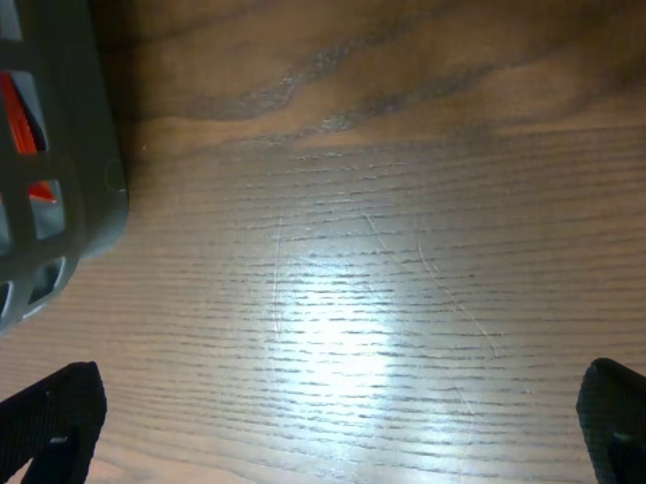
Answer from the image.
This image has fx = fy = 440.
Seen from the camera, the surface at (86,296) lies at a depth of 23.6 cm.
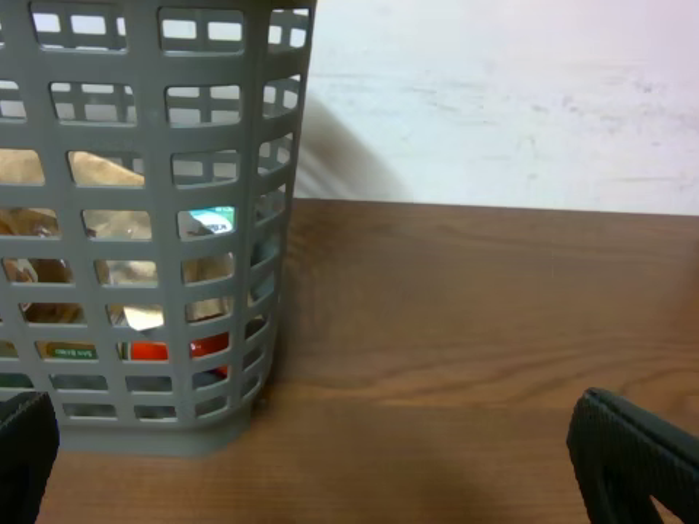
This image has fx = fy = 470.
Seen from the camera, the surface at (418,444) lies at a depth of 30.3 cm.
